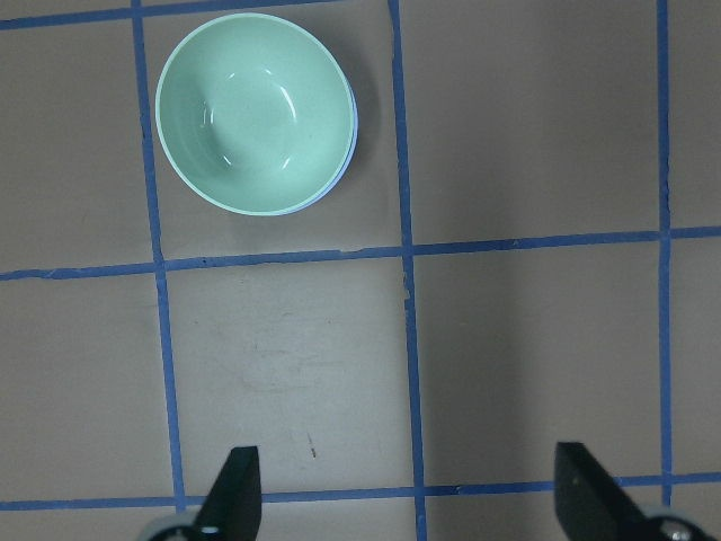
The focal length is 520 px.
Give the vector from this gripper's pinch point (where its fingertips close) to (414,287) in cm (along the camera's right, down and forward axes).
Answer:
(3.6, -4.3, 33.9)

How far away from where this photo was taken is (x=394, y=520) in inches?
20.45

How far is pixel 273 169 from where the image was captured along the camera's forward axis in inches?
18.93

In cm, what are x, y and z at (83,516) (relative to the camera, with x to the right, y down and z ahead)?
(-28.5, 24.9, 53.1)

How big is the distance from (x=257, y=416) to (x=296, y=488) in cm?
8.3

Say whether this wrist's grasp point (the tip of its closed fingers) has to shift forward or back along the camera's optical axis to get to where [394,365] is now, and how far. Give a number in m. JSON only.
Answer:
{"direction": "forward", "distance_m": 0.346}

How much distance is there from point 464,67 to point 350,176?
14.4 centimetres

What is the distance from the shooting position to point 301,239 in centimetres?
50.0

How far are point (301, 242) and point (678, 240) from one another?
1.159 feet

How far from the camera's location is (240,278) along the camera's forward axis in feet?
1.656

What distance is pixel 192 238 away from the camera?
50.3cm

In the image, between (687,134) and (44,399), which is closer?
(687,134)

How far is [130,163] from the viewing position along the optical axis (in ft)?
1.640

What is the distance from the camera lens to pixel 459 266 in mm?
496

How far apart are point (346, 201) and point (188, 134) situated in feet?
0.493

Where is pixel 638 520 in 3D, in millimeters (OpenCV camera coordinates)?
(58, 52, 109)

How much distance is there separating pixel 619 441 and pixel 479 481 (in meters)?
0.140

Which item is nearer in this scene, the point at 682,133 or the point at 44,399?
the point at 682,133

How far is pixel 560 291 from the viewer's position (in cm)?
49.4

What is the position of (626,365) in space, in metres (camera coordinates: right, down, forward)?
(0.251, 0.089, 0.497)

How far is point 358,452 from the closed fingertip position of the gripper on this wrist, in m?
0.375

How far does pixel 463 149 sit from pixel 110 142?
0.335m

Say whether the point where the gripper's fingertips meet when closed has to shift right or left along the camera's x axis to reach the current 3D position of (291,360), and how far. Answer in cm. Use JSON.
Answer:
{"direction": "left", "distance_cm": 8.3}

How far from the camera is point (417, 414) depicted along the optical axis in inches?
20.06
